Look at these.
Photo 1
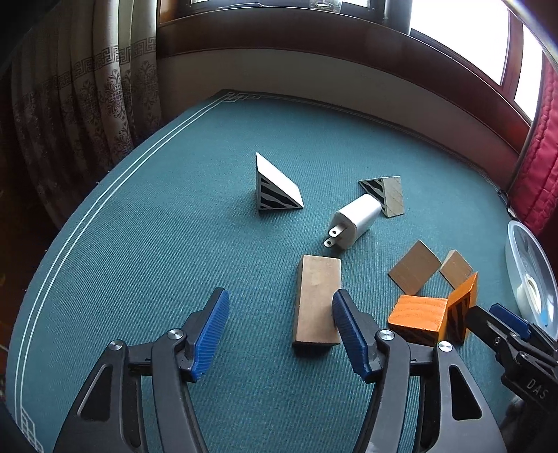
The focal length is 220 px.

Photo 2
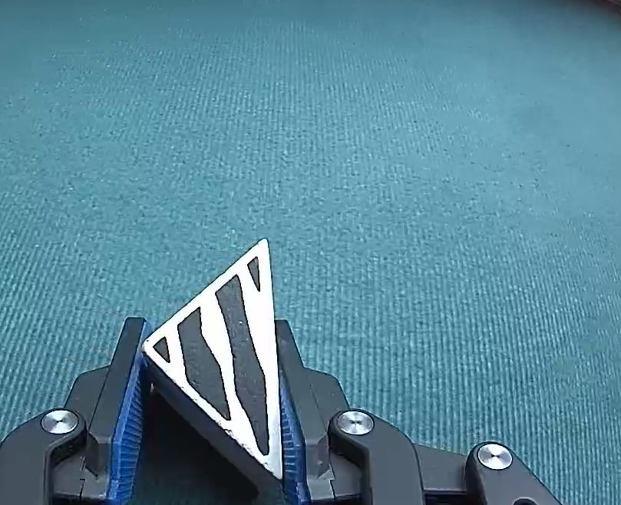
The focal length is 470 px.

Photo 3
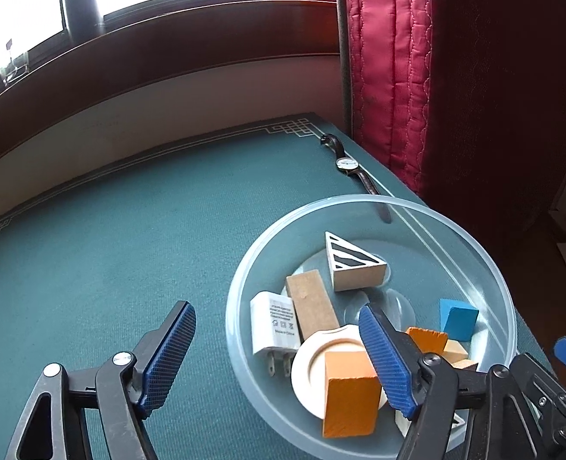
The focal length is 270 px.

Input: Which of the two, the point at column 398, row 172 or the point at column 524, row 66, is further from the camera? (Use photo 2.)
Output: Looks like the point at column 524, row 66.
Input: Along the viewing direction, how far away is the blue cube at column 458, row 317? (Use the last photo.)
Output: 7 inches.
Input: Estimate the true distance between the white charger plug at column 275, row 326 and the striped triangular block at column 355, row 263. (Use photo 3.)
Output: It comes to 3 inches.
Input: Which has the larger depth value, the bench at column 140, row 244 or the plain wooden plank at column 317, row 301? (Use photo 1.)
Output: I'd go with the bench.
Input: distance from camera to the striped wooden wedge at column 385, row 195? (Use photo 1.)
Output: Somewhere near 8 inches.
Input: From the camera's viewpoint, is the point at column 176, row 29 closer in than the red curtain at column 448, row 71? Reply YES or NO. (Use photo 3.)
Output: NO.
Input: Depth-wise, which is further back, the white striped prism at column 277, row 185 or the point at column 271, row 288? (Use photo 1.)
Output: the white striped prism at column 277, row 185
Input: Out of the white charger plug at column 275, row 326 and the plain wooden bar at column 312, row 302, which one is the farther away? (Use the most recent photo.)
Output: That's the plain wooden bar.
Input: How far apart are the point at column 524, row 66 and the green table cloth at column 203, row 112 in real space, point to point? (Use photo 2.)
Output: Roughly 8 inches.
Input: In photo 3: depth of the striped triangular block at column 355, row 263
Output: About 8 inches from the camera.
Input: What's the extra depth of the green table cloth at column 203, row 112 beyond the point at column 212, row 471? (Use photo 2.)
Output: That's about 3 inches.
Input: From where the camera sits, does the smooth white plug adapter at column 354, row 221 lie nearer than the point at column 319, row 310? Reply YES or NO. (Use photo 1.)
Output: NO.
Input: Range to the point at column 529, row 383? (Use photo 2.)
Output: Depth: 6 inches.
